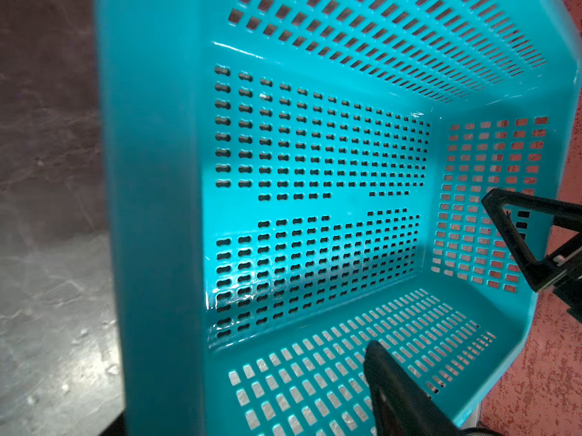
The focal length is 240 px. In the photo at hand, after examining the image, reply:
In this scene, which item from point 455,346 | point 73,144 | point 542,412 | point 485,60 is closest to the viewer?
point 73,144

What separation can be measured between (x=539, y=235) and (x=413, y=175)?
116 mm

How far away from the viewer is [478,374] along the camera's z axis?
18.6 centimetres

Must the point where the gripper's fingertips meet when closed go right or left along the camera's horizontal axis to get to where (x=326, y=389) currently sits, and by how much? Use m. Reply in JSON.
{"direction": "right", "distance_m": 0.025}

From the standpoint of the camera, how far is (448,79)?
206 millimetres

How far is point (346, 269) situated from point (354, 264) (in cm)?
1.2

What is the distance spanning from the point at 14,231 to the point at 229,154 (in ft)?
0.347

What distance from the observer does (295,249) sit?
0.191 meters

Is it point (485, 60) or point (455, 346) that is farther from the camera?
point (455, 346)

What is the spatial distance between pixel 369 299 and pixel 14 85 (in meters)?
0.277

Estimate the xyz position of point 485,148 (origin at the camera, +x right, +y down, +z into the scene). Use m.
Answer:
(0.202, -0.068, 0.264)

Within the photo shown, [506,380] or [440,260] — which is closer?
[440,260]

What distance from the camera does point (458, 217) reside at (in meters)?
0.288

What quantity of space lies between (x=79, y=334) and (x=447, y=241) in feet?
1.123

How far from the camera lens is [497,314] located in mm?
257

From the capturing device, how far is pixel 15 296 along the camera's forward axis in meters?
0.107

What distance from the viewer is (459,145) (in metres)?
0.280

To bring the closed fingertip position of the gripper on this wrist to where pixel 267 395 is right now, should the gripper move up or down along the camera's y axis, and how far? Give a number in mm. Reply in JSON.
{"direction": "down", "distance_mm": 45}

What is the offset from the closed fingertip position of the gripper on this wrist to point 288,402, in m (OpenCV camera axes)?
(0.002, 0.047, 0.043)

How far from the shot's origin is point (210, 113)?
139mm

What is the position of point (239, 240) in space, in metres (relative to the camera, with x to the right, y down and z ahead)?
(-0.035, 0.014, 0.164)

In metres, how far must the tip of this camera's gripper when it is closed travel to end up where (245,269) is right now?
0.080

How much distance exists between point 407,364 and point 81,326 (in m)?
0.207

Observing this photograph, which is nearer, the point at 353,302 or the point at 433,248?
the point at 353,302

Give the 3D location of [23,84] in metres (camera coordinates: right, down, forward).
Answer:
(-0.114, -0.053, 0.099)

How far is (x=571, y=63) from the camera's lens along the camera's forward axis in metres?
0.190

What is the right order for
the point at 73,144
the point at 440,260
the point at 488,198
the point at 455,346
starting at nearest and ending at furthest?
the point at 73,144
the point at 455,346
the point at 488,198
the point at 440,260
